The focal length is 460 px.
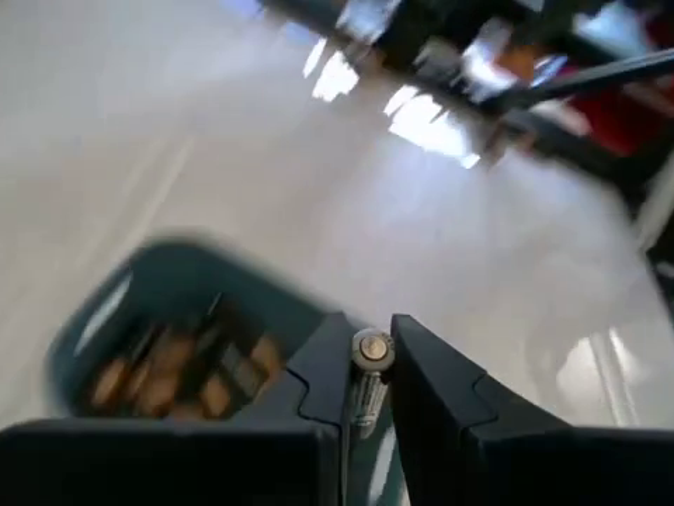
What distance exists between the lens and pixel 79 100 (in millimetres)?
317

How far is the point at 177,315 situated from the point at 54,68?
0.754 ft

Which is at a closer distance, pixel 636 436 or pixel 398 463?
pixel 636 436

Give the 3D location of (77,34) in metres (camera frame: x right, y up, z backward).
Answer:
(-0.211, 0.178, -0.358)

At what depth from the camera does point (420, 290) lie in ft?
1.17

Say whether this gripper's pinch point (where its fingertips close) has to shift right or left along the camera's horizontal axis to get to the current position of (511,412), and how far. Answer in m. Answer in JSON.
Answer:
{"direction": "right", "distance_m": 0.019}

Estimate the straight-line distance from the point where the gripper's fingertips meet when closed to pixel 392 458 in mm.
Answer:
133

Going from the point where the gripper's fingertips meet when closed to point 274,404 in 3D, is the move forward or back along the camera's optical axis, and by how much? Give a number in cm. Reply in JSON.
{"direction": "back", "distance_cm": 4.6}

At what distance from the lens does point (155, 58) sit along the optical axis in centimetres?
38.1

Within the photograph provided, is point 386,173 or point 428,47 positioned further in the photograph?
point 428,47

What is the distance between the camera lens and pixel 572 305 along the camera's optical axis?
1.417 ft

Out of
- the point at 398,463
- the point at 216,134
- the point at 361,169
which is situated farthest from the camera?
the point at 361,169

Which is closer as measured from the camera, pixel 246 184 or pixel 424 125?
pixel 246 184

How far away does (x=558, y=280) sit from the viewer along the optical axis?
448 millimetres

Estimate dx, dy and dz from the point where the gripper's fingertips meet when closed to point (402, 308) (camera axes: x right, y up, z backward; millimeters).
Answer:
(43, -21, -227)

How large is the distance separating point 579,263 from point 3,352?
49.4 centimetres

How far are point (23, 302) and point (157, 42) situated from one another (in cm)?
27.4

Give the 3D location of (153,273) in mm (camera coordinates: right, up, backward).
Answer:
(-89, -10, -216)

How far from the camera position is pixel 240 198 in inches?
13.01

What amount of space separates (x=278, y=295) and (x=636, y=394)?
343mm

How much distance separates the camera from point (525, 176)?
1.790 feet

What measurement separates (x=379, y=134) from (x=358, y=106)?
0.135 feet

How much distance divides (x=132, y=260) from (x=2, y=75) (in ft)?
0.70

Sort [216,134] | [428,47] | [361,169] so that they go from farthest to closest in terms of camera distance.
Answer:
[428,47] → [361,169] → [216,134]

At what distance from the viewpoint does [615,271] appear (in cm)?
50.4

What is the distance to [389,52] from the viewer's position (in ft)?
1.84

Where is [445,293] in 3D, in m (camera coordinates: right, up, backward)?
(0.086, -0.032, -0.368)
